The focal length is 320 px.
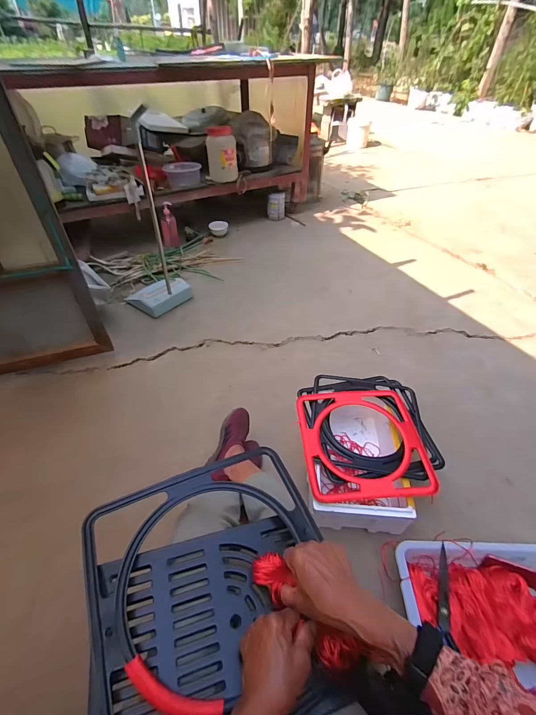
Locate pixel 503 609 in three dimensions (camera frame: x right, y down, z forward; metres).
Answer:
(0.530, 0.568, 0.725)

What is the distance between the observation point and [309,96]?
211.9cm

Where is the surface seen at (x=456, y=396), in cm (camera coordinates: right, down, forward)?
(73.9, 15.6, 127.3)

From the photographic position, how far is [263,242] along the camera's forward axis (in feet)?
7.504

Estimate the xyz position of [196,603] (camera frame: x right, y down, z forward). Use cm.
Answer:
(-10.2, 35.1, 45.5)

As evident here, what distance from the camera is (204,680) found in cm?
40.0

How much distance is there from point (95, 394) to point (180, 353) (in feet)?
1.219

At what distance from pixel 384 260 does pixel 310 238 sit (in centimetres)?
55.1

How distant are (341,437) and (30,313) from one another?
117.5cm

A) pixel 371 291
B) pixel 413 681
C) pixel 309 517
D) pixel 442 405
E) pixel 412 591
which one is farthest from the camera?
pixel 371 291

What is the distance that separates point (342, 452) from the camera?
0.936 m

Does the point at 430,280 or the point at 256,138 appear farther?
the point at 256,138

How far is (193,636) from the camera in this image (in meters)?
0.430

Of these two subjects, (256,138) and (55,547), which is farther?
(256,138)

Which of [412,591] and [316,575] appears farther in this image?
[412,591]

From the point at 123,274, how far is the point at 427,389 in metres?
1.697

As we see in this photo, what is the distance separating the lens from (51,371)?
133.5 cm

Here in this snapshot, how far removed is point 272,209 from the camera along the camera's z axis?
8.118 ft

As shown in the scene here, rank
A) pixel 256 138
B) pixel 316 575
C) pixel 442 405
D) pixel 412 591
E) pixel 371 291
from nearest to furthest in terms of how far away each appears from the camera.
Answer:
pixel 316 575 → pixel 412 591 → pixel 442 405 → pixel 371 291 → pixel 256 138

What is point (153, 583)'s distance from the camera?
461 mm

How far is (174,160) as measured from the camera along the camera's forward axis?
7.774ft

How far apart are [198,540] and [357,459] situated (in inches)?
21.59

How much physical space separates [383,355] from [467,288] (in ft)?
2.875
